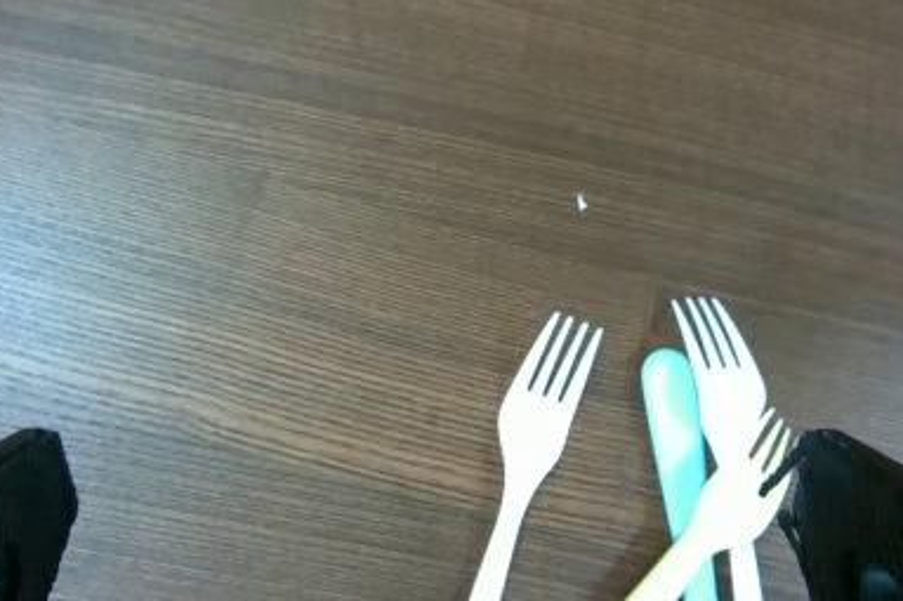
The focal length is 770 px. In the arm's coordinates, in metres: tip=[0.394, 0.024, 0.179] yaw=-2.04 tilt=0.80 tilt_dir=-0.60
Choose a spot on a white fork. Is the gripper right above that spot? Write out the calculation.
White fork: at (538, 408)
Spot straight below the gripper: (358, 465)
Error right in the picture ≈ 0.067 m
Error up in the picture ≈ 0.021 m
Picture right, in the arm's axes = (cos(yaw), sin(yaw)) = (cos(-2.04), sin(-2.04)) = (-0.452, -0.892)
Picture up, in the arm's axes = (-sin(yaw), cos(yaw)) = (0.892, -0.452)
Move = error right * picture right + error up * picture up = 0.067 * (-0.452, -0.892) + 0.021 * (0.892, -0.452) = (-0.012, -0.069) m
New position = tip + move = (0.394, 0.024) + (-0.012, -0.069) = (0.382, -0.045) m
Length of the move = sqrt((-0.012)^2 + (-0.069)^2) = 0.070 m
Lined up (within 0.02 m)? 0.070 >= 0.02, so no
